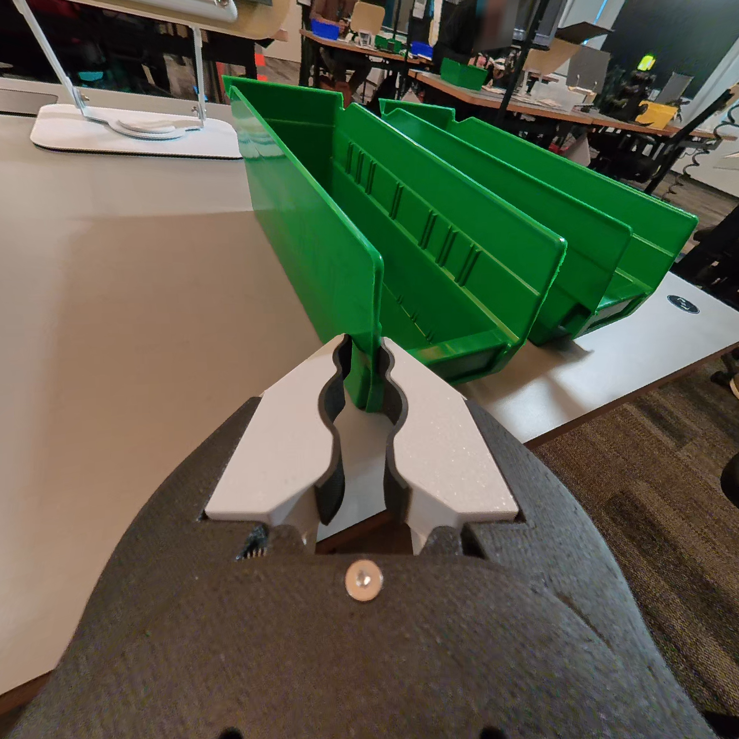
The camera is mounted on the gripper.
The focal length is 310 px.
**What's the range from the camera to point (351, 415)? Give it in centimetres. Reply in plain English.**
Measured from the camera, point (351, 415) is 18.3 cm away.

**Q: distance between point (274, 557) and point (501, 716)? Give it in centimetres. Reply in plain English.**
The direct distance between point (274, 557) and point (501, 716) works out to 3.8 cm.

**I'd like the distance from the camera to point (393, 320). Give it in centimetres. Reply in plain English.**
Point (393, 320) is at a depth of 24.8 cm.

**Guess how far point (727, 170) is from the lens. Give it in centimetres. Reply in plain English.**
Point (727, 170) sits 417.0 cm from the camera.

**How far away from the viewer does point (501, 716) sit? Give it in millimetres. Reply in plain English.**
The camera sees point (501, 716) at a depth of 38 mm.

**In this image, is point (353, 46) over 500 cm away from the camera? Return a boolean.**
False

